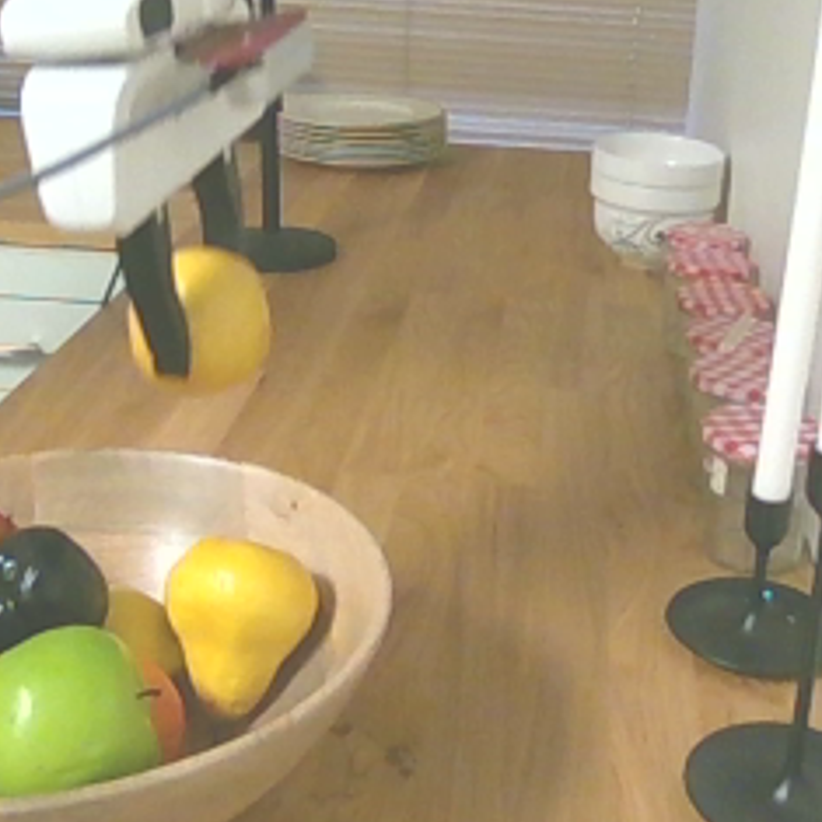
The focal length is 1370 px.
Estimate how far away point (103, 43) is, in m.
0.592
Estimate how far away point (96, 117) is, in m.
0.595
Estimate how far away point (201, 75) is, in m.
0.696
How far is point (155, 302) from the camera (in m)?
0.688
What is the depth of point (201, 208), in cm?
74.9
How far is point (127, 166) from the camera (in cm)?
62.1
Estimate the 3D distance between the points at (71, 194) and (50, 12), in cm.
7.9
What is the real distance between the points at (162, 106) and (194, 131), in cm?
3.4
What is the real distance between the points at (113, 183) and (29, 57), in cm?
6.8
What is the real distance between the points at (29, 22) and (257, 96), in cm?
18.2
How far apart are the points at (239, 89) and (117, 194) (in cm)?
14.8
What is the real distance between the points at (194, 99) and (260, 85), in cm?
8.5
